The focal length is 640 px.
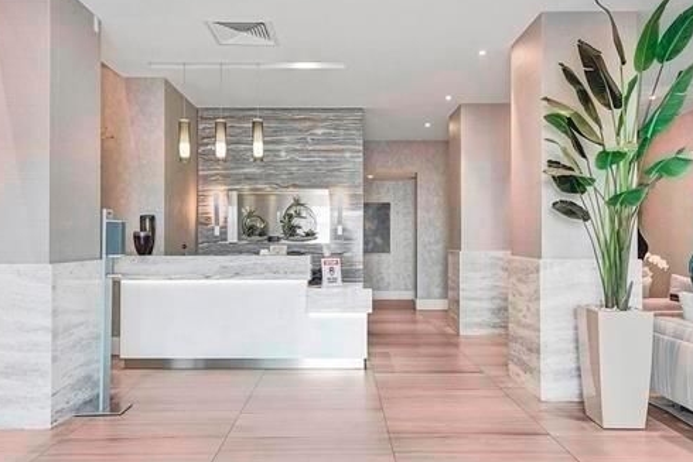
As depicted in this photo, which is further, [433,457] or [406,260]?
[406,260]

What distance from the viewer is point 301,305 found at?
6.30 meters

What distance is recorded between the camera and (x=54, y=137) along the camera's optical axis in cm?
438

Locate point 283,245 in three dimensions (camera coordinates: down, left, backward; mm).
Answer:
(188, 849, -8578)

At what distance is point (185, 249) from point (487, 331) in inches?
162

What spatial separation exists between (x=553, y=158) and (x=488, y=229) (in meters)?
3.67

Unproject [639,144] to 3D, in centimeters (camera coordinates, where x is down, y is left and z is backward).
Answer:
(-60, -203, -439)

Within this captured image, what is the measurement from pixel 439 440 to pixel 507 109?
567cm

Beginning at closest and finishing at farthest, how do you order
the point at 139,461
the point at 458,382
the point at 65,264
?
the point at 139,461
the point at 65,264
the point at 458,382

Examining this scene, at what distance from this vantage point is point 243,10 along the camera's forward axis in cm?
502

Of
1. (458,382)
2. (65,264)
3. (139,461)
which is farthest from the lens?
(458,382)

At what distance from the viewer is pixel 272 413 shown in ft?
15.3

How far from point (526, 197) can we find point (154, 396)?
11.5 feet

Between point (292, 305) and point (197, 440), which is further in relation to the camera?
point (292, 305)

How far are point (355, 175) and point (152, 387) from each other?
181 inches

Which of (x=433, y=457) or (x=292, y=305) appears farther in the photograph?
(x=292, y=305)

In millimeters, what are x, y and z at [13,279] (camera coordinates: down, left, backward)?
(321, 2236, -4265)

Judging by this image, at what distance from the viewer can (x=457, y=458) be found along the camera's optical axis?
3704 millimetres

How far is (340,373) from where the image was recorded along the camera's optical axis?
6069mm

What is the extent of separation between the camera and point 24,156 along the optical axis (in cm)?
430

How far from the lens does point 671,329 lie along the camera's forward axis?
183 inches

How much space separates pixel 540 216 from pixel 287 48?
2.85 metres

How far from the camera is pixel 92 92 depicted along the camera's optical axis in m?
5.06
